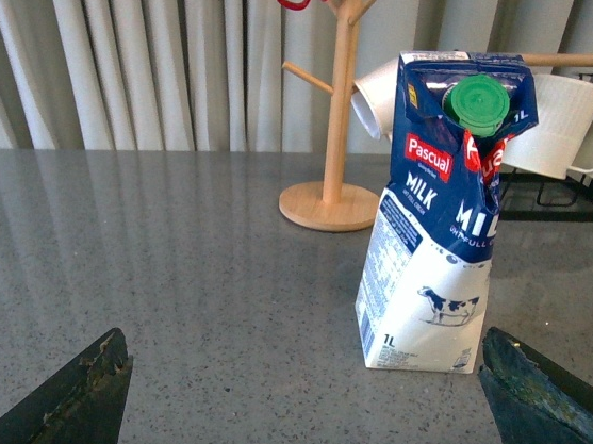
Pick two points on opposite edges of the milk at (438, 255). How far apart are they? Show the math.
Actual span ~ 19.6 cm
Endpoints: (418, 368), (474, 54)
Span in the image = sqrt((474 - 418)**2 + (368 - 54)**2) = 319 px
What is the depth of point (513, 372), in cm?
8.6
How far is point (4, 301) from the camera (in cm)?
35.7
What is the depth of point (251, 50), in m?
0.641
